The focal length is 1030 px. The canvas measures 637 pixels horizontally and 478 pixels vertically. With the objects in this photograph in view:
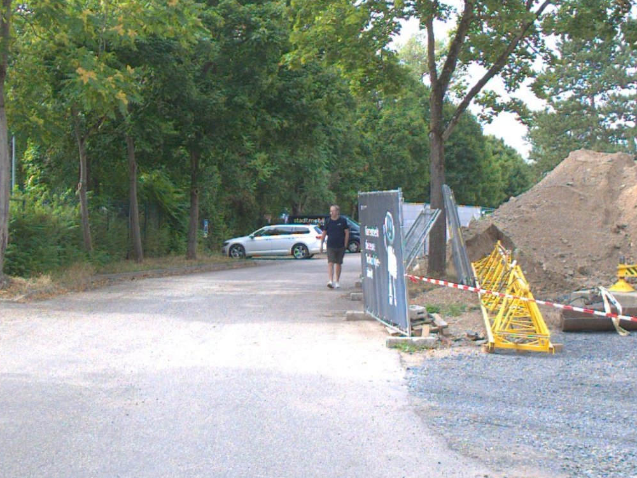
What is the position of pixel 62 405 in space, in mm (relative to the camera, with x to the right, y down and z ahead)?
(-2195, 1359, 8655)

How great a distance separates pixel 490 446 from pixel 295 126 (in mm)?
26578

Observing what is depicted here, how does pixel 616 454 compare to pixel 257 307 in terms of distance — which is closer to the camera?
pixel 616 454

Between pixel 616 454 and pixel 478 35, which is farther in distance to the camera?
pixel 478 35

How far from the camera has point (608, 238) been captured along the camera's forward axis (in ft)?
102

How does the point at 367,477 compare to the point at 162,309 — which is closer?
the point at 367,477

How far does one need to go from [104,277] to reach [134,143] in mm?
6614

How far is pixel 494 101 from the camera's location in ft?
84.3

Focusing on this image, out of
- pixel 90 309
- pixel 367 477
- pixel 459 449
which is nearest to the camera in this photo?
pixel 367 477

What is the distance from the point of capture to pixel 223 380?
33.9 ft

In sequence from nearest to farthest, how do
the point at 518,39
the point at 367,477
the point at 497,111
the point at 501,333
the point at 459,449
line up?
the point at 367,477
the point at 459,449
the point at 501,333
the point at 518,39
the point at 497,111

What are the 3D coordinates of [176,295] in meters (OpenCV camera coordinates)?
(-2.91, 1.11, 20.86)

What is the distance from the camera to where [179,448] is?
715 cm

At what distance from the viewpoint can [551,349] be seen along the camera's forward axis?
13316 mm

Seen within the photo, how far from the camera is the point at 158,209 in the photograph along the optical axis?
40.6m

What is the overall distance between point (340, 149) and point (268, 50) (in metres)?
27.1

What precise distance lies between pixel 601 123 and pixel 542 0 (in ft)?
188

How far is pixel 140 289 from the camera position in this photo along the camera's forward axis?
73.1 feet

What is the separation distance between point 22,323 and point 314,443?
902 cm

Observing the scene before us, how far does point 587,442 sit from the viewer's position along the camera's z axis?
7907mm

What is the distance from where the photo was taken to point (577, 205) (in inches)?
1282

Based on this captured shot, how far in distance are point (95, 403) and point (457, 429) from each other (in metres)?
3.11

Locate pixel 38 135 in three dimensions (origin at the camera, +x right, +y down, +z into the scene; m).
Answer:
(-5.81, -2.04, 20.96)
